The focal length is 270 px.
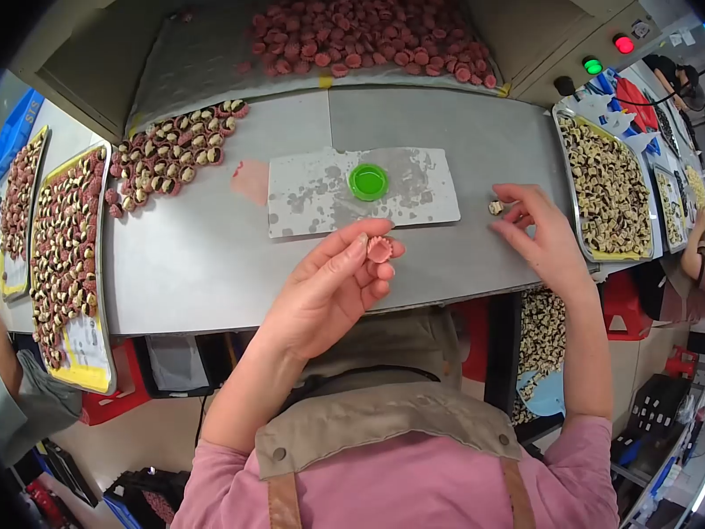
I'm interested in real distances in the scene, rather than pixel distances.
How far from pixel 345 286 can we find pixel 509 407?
56.4 cm

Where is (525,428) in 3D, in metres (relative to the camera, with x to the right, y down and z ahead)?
(0.533, 0.511, 0.599)

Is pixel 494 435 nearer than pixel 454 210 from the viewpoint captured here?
Yes

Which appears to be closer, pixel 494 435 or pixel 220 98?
pixel 494 435

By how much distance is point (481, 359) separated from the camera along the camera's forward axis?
2.107ft

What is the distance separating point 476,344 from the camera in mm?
672

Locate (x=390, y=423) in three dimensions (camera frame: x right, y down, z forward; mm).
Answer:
(27, 119, 177)

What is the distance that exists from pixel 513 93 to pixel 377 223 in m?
0.328

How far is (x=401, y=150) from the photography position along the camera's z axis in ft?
0.882

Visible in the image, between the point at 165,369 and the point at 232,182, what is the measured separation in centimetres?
75.7

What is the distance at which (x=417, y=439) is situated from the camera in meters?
0.189

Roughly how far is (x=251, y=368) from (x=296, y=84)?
1.020 feet

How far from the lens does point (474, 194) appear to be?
0.284 m

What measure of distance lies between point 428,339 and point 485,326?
0.319 meters

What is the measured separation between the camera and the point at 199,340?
629 millimetres

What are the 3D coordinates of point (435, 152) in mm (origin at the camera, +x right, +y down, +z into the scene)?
(89, -124, 270)

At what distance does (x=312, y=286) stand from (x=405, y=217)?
0.120 m

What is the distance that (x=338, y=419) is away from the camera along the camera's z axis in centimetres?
20.1

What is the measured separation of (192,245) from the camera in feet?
0.840

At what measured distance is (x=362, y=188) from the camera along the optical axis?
0.845ft

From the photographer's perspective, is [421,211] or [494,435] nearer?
[494,435]
